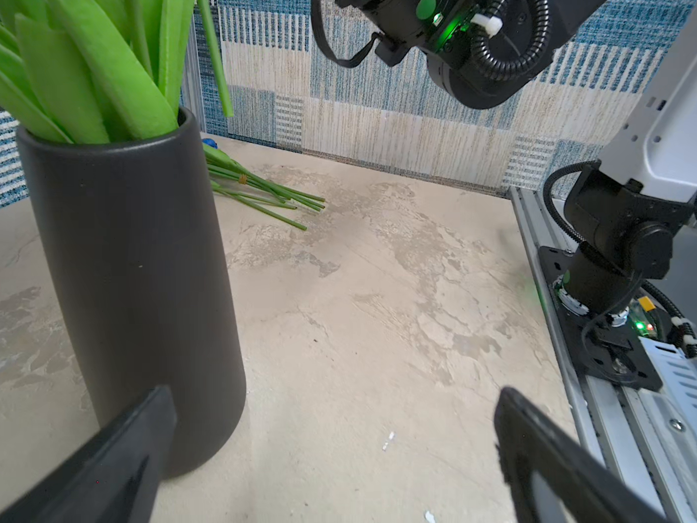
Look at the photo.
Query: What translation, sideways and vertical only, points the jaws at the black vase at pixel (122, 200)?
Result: 8.2cm left, 3.1cm up
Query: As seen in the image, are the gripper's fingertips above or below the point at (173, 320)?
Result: below
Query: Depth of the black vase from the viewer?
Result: 13.5cm
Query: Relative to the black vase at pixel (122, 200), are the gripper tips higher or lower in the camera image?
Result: lower
